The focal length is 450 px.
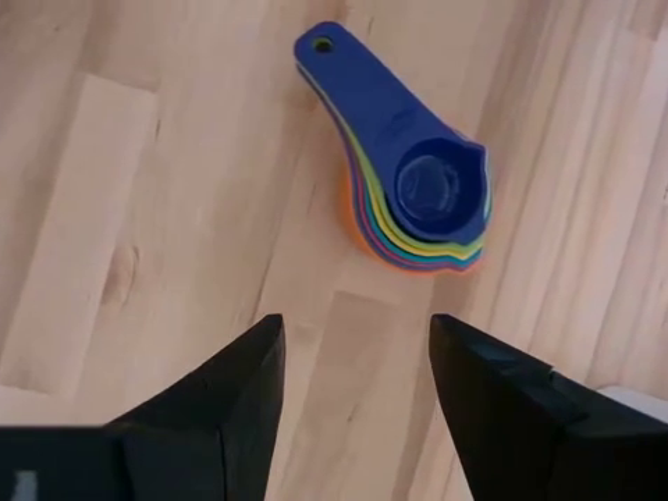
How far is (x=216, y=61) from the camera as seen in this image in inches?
10.62

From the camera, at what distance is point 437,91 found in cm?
30.4

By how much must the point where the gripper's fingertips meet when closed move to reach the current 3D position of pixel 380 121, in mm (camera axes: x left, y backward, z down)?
(-16, -113, -82)

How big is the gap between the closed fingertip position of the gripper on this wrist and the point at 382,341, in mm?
203

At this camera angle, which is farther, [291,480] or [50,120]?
[291,480]

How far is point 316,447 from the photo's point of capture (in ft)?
0.985

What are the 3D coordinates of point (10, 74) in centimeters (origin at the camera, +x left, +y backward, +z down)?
(18.1, -24.4, -9.9)

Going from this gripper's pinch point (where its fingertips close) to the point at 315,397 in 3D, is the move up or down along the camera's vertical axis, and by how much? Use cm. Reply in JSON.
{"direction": "down", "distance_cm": 7.8}

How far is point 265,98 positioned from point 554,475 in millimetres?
260

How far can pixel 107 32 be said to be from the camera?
0.836 feet

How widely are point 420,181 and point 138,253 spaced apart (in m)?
0.170

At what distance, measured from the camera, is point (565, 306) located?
0.338 m

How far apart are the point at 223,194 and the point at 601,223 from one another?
0.276 meters

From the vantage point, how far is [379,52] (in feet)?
0.961

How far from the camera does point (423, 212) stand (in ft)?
0.797

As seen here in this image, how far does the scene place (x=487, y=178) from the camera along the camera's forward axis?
241 mm

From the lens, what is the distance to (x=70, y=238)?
0.257m

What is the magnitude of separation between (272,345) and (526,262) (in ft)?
0.937

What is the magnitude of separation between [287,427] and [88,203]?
0.187m

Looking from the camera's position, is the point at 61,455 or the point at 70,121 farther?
the point at 70,121

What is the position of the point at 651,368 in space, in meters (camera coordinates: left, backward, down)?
(-0.251, -0.360, 0.093)

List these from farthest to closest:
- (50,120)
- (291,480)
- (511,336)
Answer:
(511,336)
(291,480)
(50,120)

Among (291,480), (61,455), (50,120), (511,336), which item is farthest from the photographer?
(511,336)

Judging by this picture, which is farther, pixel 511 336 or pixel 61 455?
pixel 511 336

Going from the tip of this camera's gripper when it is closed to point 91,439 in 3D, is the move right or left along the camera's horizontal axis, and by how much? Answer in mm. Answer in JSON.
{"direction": "left", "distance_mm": 26}

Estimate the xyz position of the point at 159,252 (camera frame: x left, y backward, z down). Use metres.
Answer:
(0.106, -0.269, 0.001)

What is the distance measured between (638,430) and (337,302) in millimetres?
241
